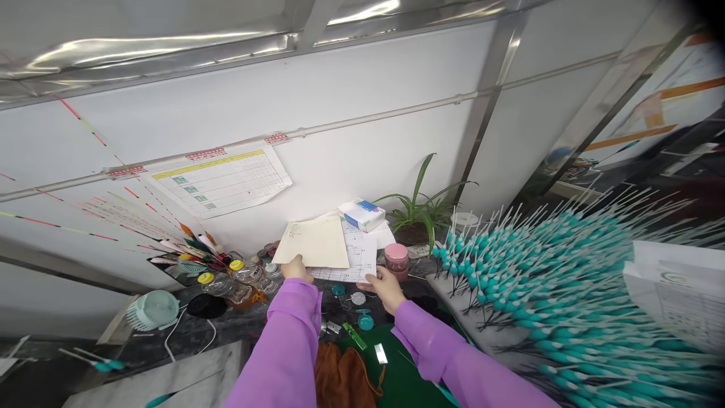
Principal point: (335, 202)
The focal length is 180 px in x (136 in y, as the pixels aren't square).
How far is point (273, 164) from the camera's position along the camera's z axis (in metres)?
0.46

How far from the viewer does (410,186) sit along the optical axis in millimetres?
648

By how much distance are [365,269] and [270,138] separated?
468 mm

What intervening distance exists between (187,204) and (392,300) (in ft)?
1.89

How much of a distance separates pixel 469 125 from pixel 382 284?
61.2cm

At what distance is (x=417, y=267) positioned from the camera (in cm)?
60.3

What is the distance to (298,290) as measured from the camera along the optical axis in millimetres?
322

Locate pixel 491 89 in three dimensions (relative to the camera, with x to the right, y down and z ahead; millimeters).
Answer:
(365, -351, 422)

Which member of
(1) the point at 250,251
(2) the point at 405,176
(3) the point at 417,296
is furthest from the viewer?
(1) the point at 250,251

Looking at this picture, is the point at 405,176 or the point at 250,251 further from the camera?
the point at 250,251

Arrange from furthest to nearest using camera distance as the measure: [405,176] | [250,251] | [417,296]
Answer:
[250,251]
[405,176]
[417,296]

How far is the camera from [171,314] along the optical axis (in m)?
0.60

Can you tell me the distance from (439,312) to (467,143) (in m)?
0.64

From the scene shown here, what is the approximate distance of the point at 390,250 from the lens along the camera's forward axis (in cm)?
46.1

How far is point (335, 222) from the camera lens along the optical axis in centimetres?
60.5

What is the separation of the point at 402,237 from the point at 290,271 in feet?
1.46

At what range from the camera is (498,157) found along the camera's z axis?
66.3 cm

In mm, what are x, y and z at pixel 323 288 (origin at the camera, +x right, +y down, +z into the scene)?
(-42, 370, 586)

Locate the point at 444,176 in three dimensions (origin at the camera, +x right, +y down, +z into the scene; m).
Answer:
(0.408, -0.128, 0.678)

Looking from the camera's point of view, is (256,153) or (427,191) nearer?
(256,153)

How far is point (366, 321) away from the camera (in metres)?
0.47

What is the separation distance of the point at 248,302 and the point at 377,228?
518 mm
